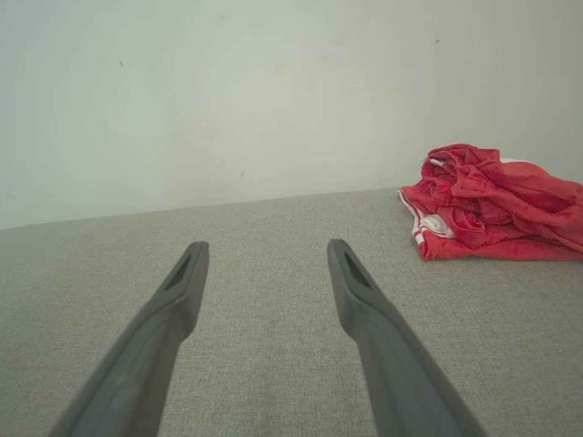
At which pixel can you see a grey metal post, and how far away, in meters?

Can't see any grey metal post.

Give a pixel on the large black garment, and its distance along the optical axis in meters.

Large black garment not found.

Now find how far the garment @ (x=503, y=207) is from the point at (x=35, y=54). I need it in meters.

0.816 m.

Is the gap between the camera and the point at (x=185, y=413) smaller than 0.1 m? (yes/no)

No.

